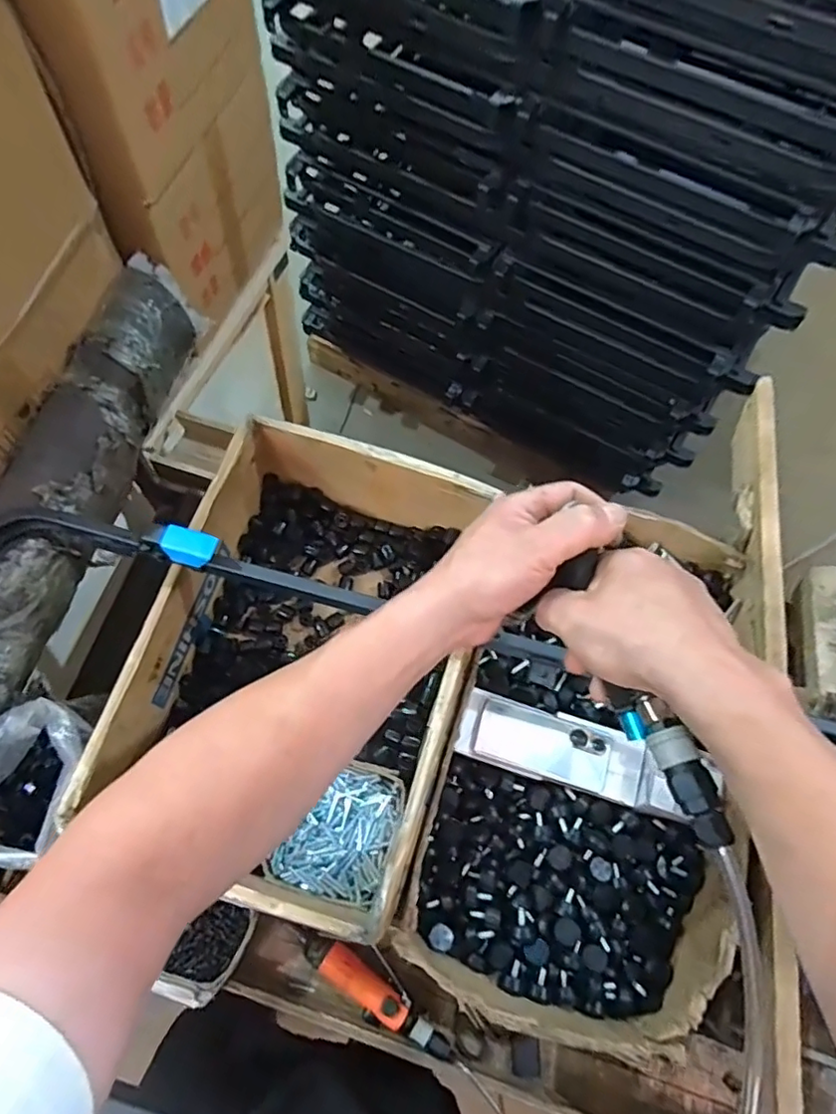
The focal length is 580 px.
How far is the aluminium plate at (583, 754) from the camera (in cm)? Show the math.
Endpoints: (456, 737), (680, 807)
Real span ≈ 28.4 cm
Apparent span = √((680 - 456)² + (807 - 737)²) = 235 px
Depth = focal length · real span / apparent span = 580 · 28.4 / 235 = 70.1 cm
